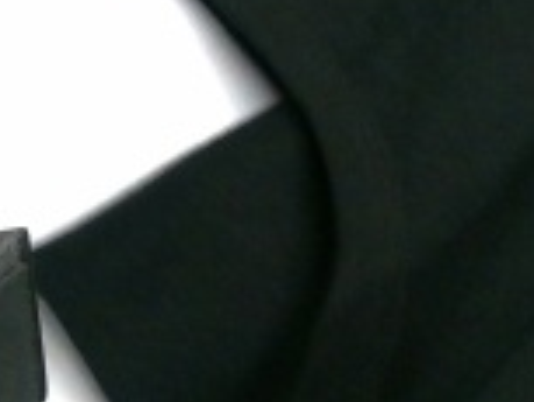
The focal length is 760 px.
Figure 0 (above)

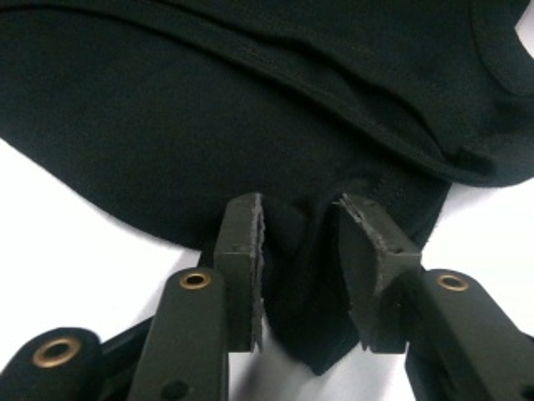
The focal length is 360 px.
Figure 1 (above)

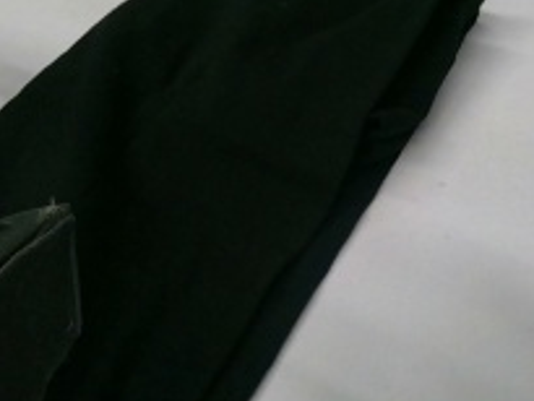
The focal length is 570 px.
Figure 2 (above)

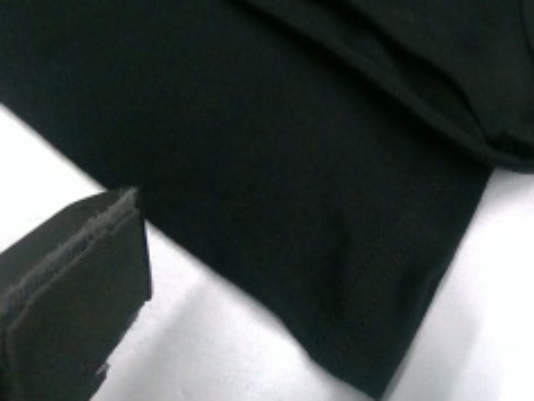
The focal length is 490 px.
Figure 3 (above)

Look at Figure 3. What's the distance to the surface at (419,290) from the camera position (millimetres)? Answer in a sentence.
From the lens, the surface at (419,290) is about 128 mm away.
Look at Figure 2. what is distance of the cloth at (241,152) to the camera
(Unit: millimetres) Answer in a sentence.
In camera coordinates, the cloth at (241,152) has a depth of 243 mm.
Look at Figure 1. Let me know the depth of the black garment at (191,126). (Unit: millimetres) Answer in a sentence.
The range from the camera to the black garment at (191,126) is 121 mm.
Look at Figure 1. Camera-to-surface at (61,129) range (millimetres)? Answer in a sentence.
The camera is separated from the surface at (61,129) by 128 mm.
